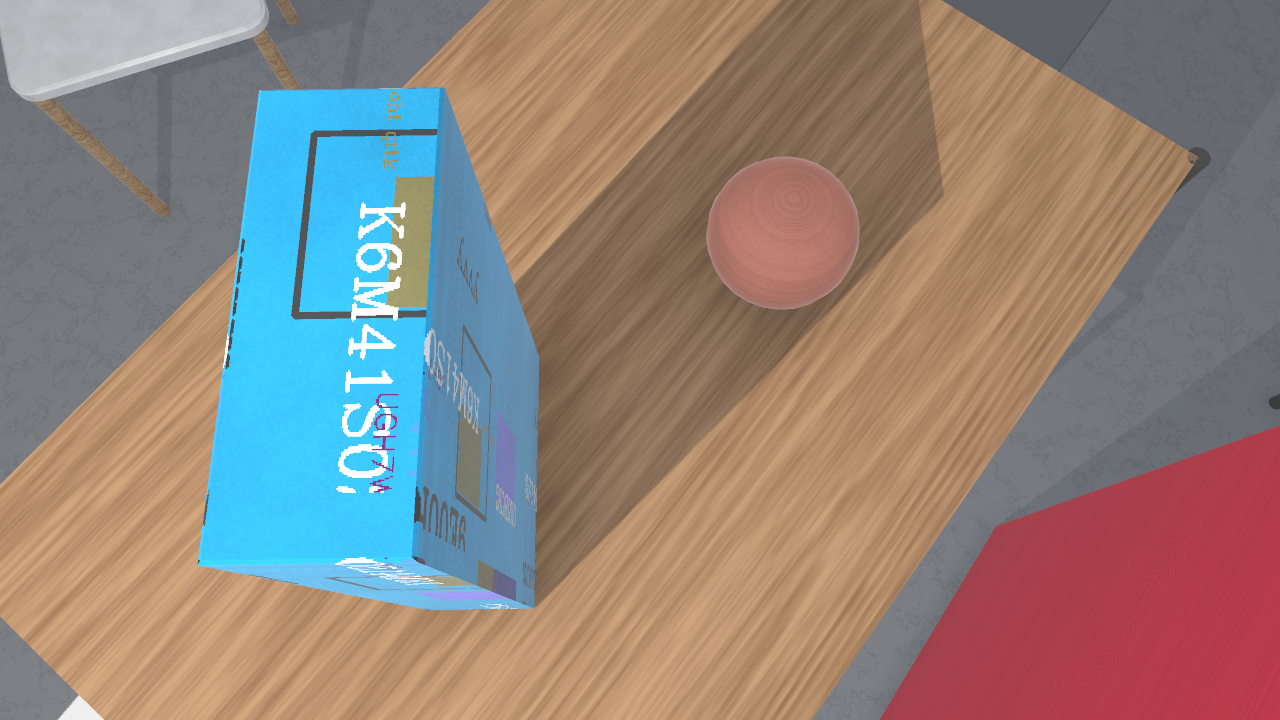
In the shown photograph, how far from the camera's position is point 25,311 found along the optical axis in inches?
74.64

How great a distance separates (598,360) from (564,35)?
15.2 cm

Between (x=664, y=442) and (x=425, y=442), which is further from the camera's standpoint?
(x=664, y=442)

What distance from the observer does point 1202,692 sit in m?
0.798

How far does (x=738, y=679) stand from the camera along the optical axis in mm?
322

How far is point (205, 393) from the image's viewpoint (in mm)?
354

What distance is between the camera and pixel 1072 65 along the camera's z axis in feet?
6.797

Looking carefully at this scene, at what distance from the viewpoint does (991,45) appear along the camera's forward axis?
40.2cm

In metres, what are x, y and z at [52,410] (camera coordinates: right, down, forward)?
(-1.180, 0.101, 1.831)

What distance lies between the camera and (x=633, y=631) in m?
0.327

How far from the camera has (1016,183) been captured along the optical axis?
38.1 cm

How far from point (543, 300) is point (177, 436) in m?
0.149

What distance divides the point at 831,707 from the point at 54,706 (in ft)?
4.642

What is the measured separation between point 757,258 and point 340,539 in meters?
0.199

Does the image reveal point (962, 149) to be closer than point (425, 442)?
No

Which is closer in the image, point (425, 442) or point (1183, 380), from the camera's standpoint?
point (425, 442)

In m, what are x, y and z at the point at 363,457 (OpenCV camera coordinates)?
(-0.049, 0.017, 0.162)
